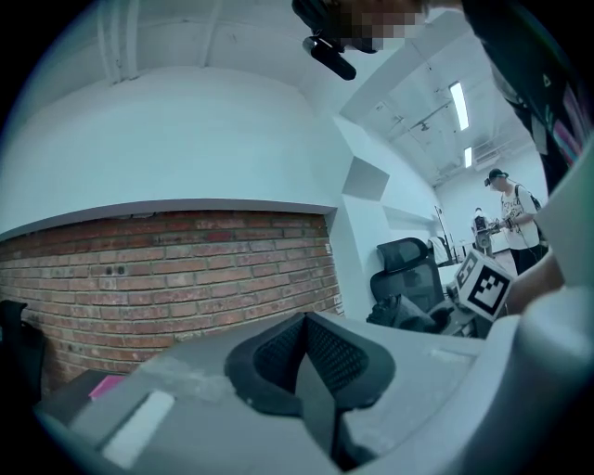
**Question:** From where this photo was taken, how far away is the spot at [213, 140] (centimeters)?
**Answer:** roughly 50.5 cm

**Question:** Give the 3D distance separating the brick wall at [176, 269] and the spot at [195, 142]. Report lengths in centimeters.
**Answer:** roughly 55.3 cm

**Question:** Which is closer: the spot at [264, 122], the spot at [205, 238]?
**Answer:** the spot at [205, 238]

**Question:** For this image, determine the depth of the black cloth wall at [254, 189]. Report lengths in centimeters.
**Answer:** I don't see any black cloth wall in this image.

